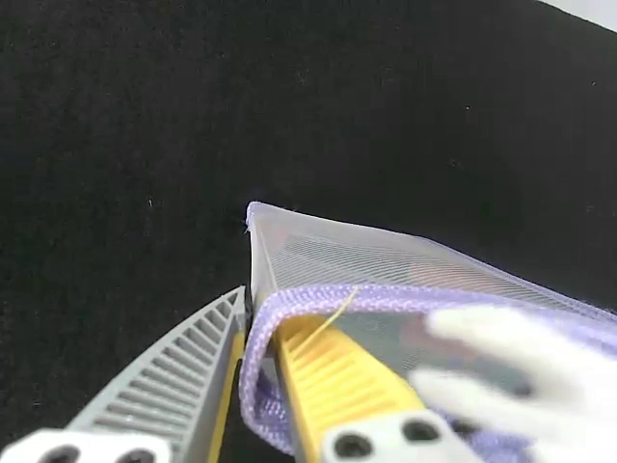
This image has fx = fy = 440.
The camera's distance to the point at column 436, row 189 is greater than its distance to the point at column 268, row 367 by 0.189 meters.
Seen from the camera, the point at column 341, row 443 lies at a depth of 0.074 meters.
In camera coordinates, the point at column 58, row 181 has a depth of 0.253 meters.
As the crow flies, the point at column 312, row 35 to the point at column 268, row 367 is 0.234 meters.
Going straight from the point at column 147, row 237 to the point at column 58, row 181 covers 0.058 meters.
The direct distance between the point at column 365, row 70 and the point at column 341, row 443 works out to 0.260 meters.
